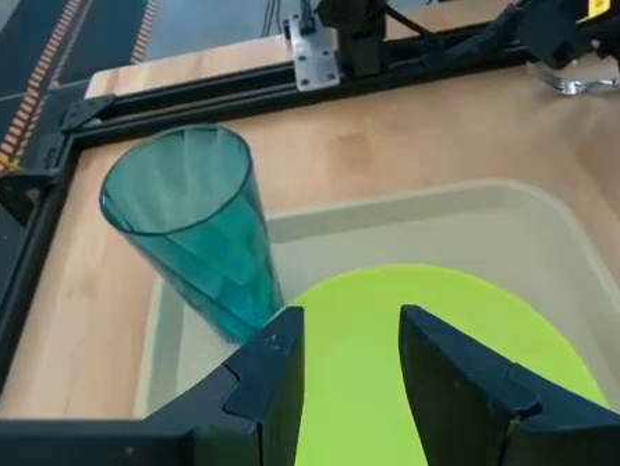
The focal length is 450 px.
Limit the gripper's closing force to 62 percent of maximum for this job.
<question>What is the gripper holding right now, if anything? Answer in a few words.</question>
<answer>Nothing, it's empty.</answer>
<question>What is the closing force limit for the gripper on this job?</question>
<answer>The gripper's closing force is limited to 62 percent of maximum.</answer>
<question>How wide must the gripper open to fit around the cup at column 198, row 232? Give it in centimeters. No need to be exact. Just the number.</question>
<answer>8</answer>
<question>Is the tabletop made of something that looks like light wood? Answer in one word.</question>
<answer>Yes</answer>
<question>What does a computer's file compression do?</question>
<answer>It makes files take up less storage space by encoding their data more efficiently.</answer>
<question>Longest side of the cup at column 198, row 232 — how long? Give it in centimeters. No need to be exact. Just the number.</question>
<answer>14</answer>
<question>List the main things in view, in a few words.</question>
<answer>Teal cup, green plate, tray, table, black metal frame, gripper fingers</answer>
